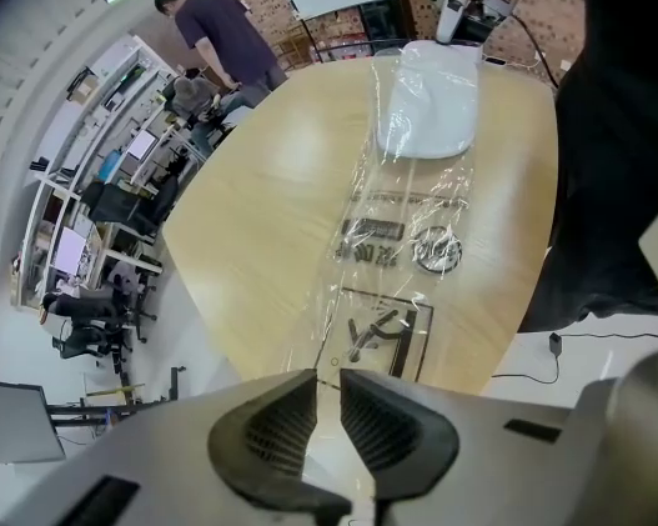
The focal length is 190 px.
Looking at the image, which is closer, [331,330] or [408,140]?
[331,330]

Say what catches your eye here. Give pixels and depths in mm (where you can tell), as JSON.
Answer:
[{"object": "slipper", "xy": [437, 85]}, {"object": "bag", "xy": [395, 235], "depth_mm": 153}]

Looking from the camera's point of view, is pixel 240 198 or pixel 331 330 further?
pixel 240 198

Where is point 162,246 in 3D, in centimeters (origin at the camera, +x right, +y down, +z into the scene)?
(-215.0, -25.3, 197.6)

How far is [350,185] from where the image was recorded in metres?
0.190

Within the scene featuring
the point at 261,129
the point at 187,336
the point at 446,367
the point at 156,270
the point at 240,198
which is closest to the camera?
the point at 446,367

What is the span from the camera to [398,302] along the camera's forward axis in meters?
0.133

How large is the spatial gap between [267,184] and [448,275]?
24.0cm

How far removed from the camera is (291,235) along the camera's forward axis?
0.642 ft

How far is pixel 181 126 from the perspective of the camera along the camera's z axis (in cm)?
173.6

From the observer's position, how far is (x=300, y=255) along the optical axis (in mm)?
182

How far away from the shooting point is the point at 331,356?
13.7cm

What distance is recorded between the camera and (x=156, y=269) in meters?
1.724

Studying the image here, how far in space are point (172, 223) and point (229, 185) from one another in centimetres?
19.4

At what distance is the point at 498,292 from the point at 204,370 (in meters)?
1.630

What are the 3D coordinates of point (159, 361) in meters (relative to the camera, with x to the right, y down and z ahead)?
(-1.715, 0.960, 1.344)

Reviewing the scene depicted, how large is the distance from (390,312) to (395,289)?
1.9cm

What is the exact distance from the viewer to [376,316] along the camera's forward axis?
13.6 centimetres
